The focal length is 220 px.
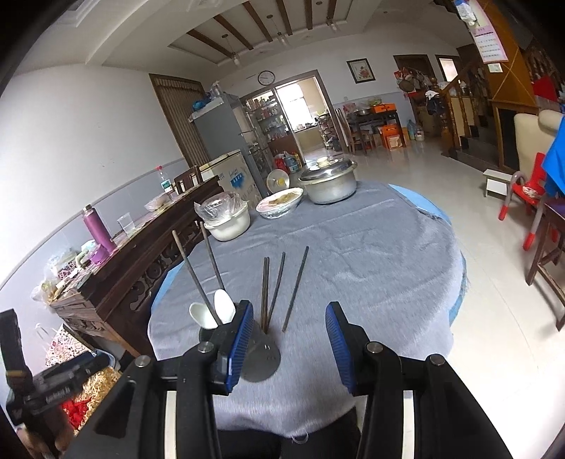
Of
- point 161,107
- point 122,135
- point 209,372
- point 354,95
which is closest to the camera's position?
point 209,372

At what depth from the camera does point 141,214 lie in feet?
5.434

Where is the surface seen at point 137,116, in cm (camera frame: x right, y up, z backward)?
(-165.2, 147.7, -165.5)

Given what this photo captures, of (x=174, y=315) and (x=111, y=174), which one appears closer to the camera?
(x=174, y=315)

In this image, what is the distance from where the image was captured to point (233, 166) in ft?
7.736

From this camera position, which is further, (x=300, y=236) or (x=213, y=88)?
(x=213, y=88)

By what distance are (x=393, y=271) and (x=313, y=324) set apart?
171 mm

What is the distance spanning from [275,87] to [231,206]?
450.3 cm

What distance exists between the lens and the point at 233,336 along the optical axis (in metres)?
0.087

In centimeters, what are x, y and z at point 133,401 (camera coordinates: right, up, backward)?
(-5.1, -5.1, -4.5)

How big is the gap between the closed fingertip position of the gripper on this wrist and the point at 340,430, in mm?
220

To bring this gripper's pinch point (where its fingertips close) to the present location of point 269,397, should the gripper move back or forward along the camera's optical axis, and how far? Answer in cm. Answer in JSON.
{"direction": "forward", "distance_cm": 11.7}

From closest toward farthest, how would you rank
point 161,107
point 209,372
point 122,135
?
point 209,372 → point 122,135 → point 161,107

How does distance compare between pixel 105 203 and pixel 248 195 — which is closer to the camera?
pixel 105 203

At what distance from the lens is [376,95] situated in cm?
349.8

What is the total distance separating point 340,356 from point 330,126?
17.184 ft

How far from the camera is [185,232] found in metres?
0.852

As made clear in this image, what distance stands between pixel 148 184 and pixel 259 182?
1634 mm

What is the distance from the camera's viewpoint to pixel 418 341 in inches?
9.14

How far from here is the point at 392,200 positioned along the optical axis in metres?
0.571

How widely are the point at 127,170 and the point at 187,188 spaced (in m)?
0.715

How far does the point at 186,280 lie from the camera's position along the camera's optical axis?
0.630 meters

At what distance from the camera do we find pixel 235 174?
91.89 inches

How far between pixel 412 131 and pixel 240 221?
4.659 metres

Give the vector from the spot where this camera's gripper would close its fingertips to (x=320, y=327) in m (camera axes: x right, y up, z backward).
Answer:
(0.052, -0.086, -0.193)

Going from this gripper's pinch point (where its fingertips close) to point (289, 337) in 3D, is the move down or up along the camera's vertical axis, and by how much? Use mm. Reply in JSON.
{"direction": "down", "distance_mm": 104}

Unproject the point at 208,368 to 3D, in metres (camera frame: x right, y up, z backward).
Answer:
(-0.029, -0.044, -0.068)
